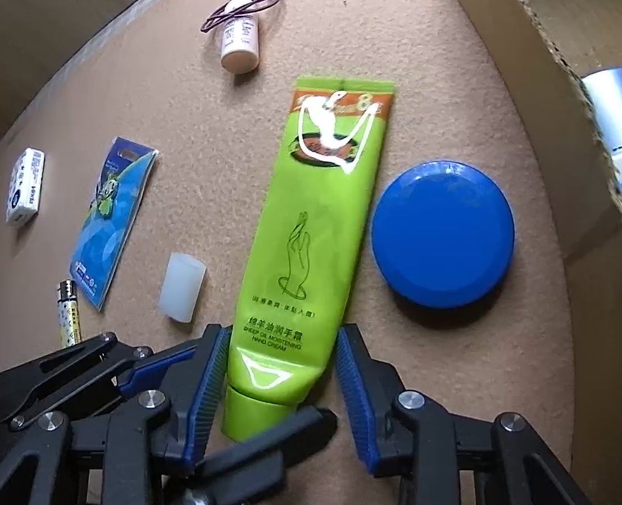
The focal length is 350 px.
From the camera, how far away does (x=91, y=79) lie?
0.272 meters

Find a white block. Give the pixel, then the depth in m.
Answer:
[181, 285], 0.156 m

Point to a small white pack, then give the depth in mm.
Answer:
[27, 186], 267 mm

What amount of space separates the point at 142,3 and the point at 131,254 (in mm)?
282

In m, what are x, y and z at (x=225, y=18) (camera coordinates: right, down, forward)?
(-0.047, -0.135, 0.163)

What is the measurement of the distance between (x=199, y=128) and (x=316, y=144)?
0.278 feet

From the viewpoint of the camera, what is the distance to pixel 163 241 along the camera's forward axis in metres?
0.180

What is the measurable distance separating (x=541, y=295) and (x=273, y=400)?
10.1cm

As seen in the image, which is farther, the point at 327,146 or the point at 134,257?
the point at 134,257

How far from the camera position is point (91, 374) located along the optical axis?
4.43 inches

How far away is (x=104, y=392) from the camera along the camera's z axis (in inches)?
4.43

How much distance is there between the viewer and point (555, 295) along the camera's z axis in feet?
0.324

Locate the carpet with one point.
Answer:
[446,360]

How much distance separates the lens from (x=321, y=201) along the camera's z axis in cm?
12.8

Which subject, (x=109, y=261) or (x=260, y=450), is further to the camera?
(x=109, y=261)

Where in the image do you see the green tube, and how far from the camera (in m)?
(305, 235), 0.127 m

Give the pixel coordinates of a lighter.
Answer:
(68, 313)

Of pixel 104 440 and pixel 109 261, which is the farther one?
pixel 109 261

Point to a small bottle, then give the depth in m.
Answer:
(243,37), 0.157 m

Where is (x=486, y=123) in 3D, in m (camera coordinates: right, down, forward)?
(0.070, -0.049, 0.117)

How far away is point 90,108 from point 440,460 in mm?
353

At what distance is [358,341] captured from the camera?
11.1cm

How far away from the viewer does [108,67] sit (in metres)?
0.258
